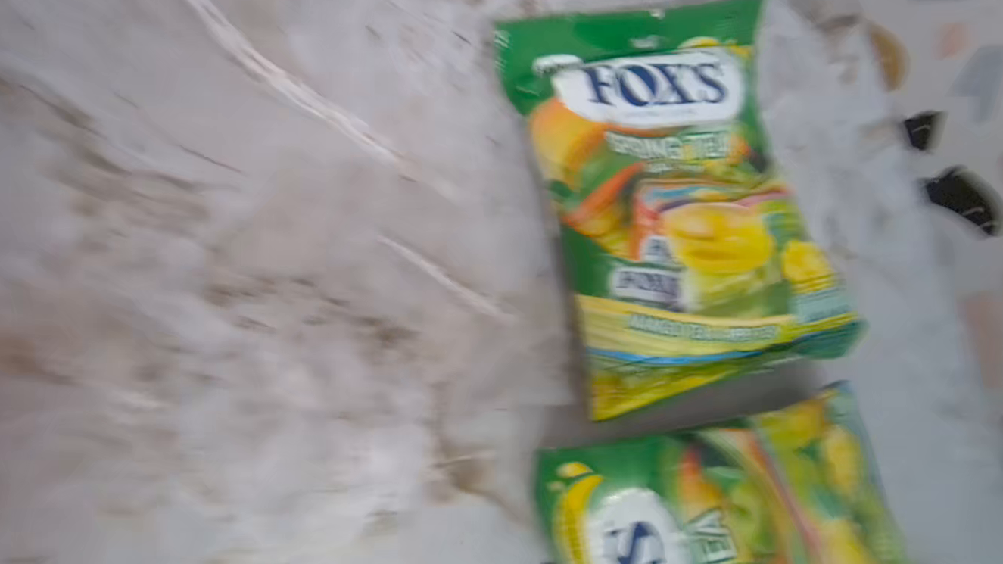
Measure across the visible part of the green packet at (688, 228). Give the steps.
Physical span ≈ 15.8 cm
Edges: (629, 11), (728, 376)
Apparent span = √((728 - 629)² + (376 - 11)²) = 378 px
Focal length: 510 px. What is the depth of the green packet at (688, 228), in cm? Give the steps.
Distance from the camera = focal length × physical span / apparent span = 510 × 15.8 / 378 = 21.3 cm
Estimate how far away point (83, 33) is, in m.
0.22
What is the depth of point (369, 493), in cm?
19.7
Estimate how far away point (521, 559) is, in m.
0.20
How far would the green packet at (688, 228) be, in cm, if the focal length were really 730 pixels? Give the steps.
Distance from the camera = focal length × physical span / apparent span = 730 × 15.8 / 378 = 30.5 cm
